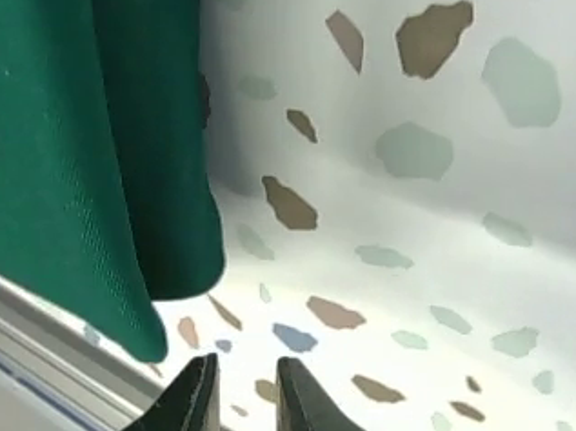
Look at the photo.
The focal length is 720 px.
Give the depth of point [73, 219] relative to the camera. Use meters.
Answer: The depth is 0.137 meters.
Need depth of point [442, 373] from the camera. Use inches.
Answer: The camera is 8.0 inches from point [442, 373].
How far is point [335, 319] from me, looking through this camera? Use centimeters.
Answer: Roughly 21.9 centimeters.
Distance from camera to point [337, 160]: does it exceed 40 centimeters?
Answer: No.
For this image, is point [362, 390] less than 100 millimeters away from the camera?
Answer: No.
